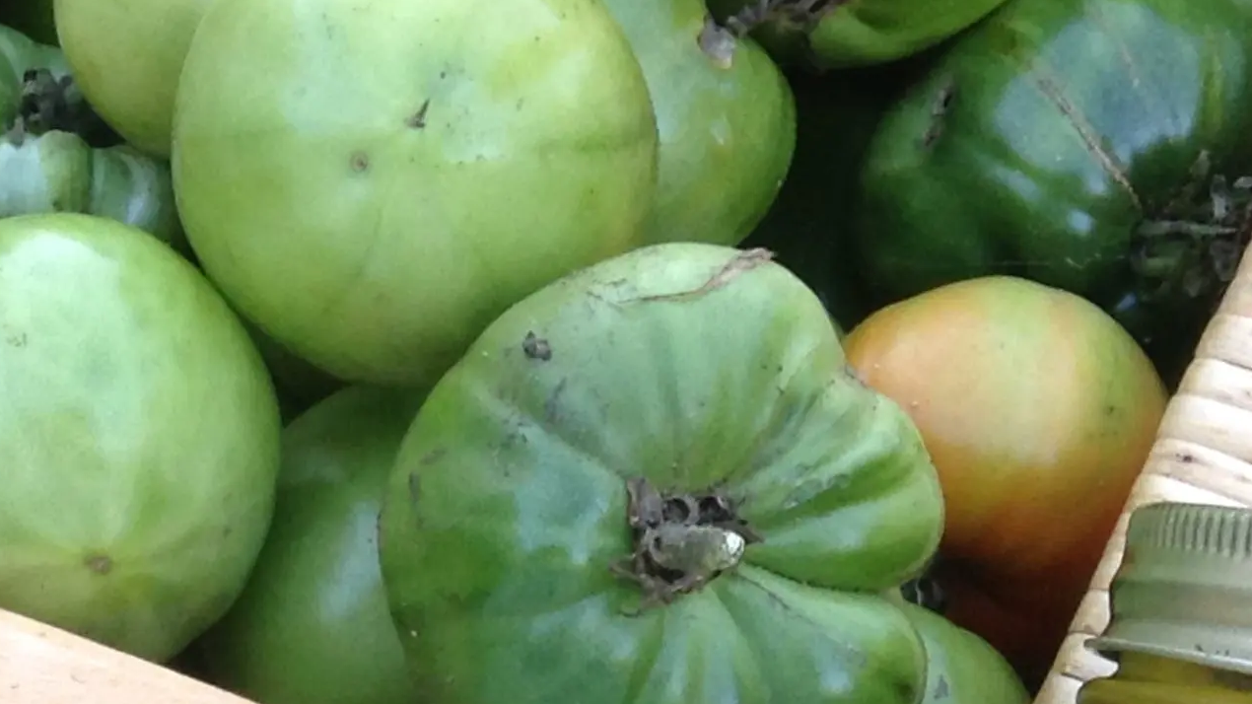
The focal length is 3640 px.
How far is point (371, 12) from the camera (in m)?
0.387
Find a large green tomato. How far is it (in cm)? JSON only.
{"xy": [663, 547], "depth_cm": 36.4}
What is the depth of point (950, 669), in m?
0.404
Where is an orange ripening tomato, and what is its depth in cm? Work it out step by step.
Location: (1019, 421)
Opposite edges: (946, 288), (1095, 570)
Size in pixels = sqrt((1095 - 946)**2 + (570 - 288)**2) = 319 px
Actual size ~ 3.7 cm
Distance from the camera = focal length * actual size / size in pixels = 3640 * 3.7 / 319 = 42.2 cm
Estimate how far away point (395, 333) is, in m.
0.396
